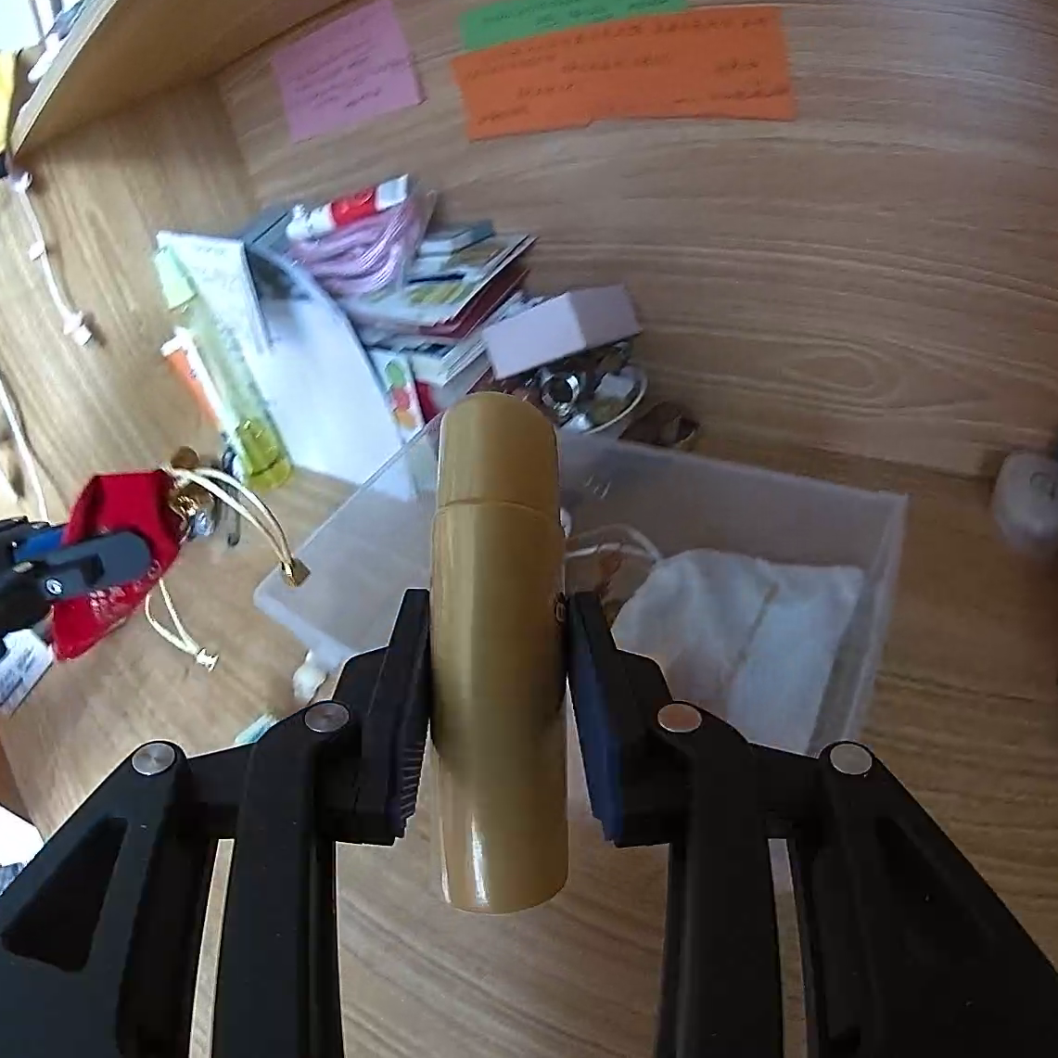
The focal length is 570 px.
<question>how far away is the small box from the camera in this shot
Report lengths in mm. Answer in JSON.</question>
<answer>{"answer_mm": 310}</answer>
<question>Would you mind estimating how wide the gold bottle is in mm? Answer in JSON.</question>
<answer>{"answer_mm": 25}</answer>
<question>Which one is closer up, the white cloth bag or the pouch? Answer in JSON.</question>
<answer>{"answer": "pouch"}</answer>
